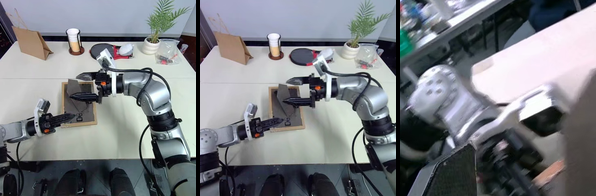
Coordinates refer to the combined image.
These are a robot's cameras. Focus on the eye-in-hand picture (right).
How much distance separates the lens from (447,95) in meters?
0.293

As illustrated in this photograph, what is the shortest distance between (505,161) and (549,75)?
0.949ft

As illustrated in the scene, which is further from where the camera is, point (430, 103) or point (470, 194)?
point (430, 103)

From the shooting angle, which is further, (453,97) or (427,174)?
(453,97)

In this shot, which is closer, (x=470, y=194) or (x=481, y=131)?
(x=470, y=194)

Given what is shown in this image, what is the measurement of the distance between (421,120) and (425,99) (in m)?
0.028

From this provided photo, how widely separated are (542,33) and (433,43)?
25.54 inches

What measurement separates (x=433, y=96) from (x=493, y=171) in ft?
0.391

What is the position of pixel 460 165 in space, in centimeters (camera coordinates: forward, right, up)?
(9.4, -1.3, -2.4)

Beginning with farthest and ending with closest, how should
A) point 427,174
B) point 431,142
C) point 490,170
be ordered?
point 431,142, point 490,170, point 427,174

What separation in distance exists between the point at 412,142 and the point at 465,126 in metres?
0.104

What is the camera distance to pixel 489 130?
237 millimetres

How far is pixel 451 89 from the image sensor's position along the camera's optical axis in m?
0.294

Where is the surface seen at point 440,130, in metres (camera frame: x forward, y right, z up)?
(0.325, -0.068, -0.039)

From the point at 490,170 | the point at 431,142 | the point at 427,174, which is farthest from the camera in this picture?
the point at 431,142

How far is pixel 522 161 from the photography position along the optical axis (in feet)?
0.738

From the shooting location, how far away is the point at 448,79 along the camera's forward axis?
299 mm

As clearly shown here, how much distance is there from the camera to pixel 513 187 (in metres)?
0.202

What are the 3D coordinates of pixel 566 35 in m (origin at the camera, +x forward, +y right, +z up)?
(0.565, 0.148, 0.136)

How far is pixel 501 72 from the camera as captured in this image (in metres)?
0.540

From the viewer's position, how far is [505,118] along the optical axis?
234 millimetres

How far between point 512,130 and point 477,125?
0.042 m

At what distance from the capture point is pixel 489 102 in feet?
0.917
